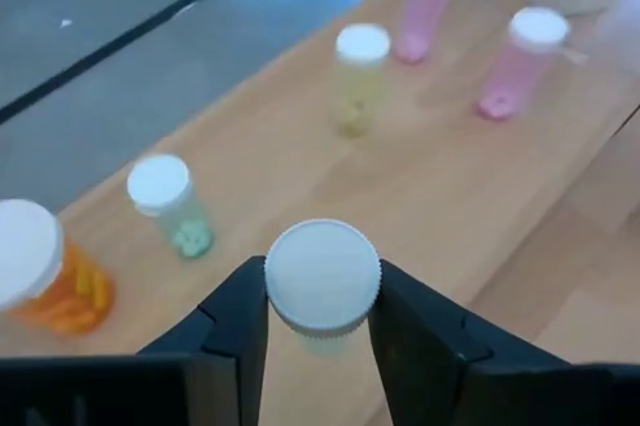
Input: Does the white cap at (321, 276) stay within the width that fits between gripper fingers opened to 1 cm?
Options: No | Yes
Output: No
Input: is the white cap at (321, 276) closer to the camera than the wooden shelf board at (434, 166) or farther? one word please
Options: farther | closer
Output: closer
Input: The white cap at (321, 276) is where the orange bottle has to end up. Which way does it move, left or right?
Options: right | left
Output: right
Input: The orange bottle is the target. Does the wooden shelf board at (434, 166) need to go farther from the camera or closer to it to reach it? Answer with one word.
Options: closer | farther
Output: closer
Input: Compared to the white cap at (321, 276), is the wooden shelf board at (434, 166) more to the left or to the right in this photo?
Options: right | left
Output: right
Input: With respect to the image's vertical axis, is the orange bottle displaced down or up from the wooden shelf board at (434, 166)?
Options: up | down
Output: down
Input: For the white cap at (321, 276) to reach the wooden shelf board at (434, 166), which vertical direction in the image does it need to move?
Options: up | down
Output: up
